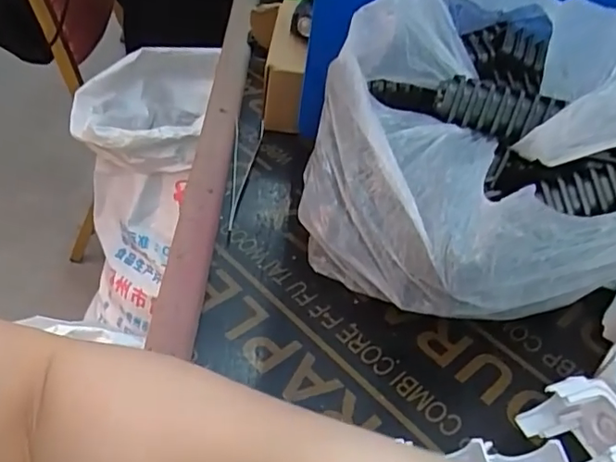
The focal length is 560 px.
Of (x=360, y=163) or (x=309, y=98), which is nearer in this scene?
(x=360, y=163)

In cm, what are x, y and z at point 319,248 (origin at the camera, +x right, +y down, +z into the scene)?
(0.8, 1.3, 41.2)

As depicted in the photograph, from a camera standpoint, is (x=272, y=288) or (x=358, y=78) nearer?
(x=358, y=78)

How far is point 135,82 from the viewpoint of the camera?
3.172 feet

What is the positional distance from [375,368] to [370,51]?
20.9 centimetres

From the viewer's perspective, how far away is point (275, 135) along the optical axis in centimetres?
53.9

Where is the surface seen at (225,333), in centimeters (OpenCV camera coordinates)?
(-5.6, 6.9, 37.0)

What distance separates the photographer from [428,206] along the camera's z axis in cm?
32.4

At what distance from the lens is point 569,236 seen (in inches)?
11.05

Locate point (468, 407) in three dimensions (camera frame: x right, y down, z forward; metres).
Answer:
(0.101, 0.112, 0.358)

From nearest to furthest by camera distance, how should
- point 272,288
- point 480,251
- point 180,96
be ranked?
1. point 480,251
2. point 272,288
3. point 180,96

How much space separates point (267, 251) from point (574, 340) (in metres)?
0.231

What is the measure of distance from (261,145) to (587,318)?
300 millimetres

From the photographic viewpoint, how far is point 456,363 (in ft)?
1.249

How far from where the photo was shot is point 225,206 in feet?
1.500

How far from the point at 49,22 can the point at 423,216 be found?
33.39 inches

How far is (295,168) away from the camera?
50.3 centimetres

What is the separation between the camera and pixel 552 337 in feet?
1.343

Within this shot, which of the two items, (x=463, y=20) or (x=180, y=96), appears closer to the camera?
(x=463, y=20)

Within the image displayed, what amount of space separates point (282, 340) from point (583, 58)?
273 millimetres

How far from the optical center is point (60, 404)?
256mm

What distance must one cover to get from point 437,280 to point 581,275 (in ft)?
0.287

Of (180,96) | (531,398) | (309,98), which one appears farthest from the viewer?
(180,96)
